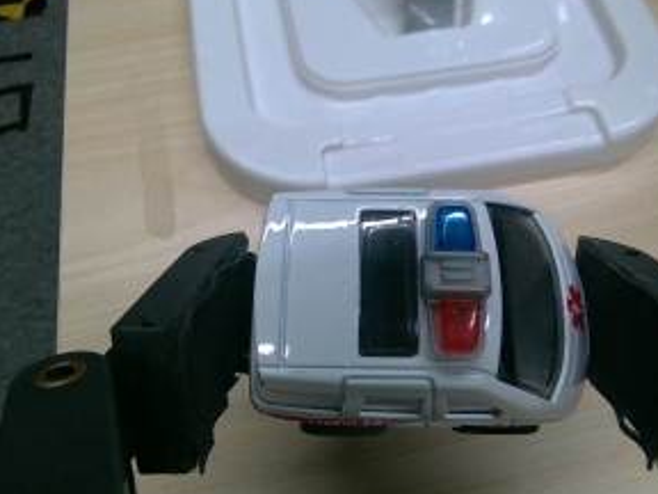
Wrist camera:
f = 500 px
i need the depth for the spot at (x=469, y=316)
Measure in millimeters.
73
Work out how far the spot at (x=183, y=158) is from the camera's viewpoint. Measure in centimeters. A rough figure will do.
18
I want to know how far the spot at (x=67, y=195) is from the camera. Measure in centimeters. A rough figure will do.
17
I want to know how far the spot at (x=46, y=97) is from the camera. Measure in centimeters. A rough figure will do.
104
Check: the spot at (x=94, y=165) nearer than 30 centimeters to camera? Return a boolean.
True
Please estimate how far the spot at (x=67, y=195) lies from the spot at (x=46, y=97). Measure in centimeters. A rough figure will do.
102
